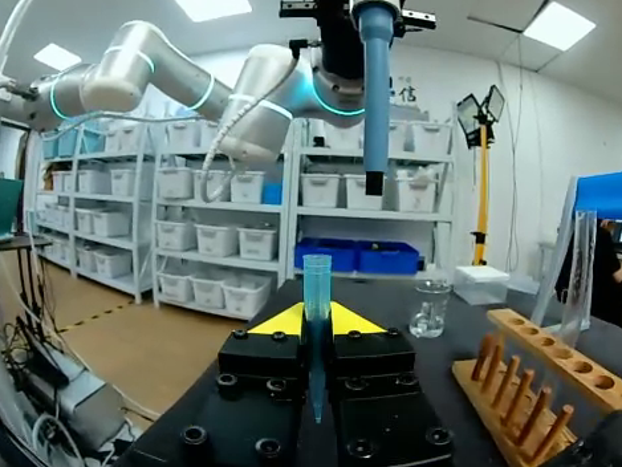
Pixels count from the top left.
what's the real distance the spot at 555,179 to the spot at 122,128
Approximately 175.3 inches.
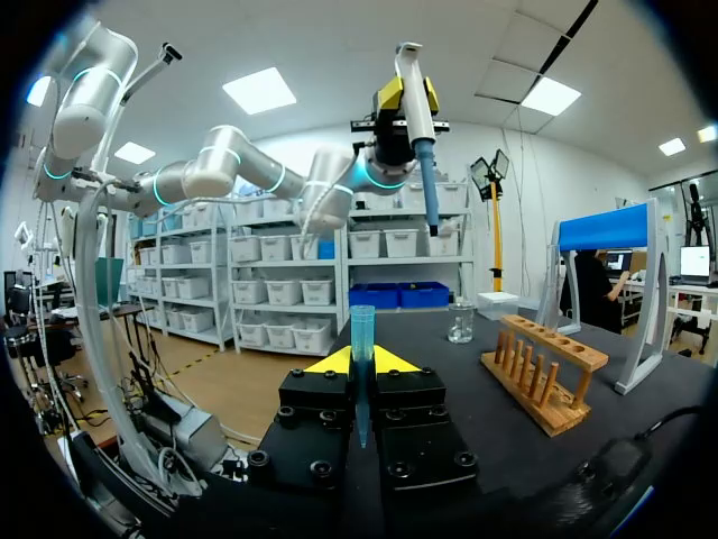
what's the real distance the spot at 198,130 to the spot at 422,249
Approximately 123.4 inches.
